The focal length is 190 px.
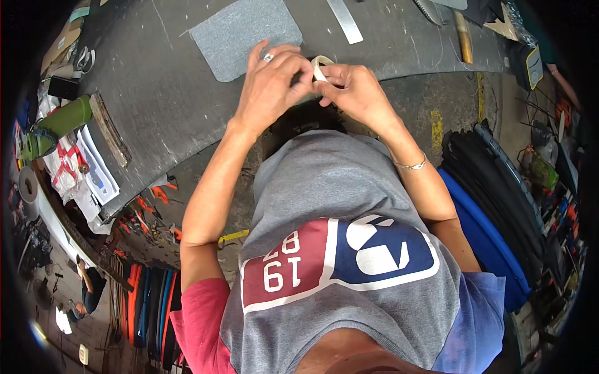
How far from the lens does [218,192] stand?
280 millimetres

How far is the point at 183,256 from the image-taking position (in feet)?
0.875

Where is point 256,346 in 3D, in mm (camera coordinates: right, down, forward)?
(-46, 149, 143)

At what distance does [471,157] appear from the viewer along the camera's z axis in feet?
3.918

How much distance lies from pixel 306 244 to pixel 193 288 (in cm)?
17.3

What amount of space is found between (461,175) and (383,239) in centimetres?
180.4

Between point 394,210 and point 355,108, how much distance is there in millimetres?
151

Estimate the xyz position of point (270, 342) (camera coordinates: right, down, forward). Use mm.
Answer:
(-33, 147, 149)

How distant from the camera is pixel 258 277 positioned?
19.4cm

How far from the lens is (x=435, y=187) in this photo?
10.41 inches

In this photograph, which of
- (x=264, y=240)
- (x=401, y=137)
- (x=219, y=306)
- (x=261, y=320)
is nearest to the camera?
(x=261, y=320)

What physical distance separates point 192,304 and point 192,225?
0.424 ft

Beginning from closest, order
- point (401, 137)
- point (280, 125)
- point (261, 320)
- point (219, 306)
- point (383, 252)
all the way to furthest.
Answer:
point (261, 320)
point (383, 252)
point (219, 306)
point (401, 137)
point (280, 125)

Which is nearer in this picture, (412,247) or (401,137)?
(412,247)

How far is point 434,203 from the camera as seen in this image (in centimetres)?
27.3

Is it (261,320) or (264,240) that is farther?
(264,240)

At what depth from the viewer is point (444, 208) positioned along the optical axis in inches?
10.70

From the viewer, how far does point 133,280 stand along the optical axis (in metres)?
2.075

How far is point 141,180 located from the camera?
41.6 cm

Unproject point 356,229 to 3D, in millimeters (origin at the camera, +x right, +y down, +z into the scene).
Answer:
(59, 37, 206)

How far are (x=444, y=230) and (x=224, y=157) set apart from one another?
377 mm

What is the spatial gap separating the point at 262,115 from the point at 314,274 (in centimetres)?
21.7
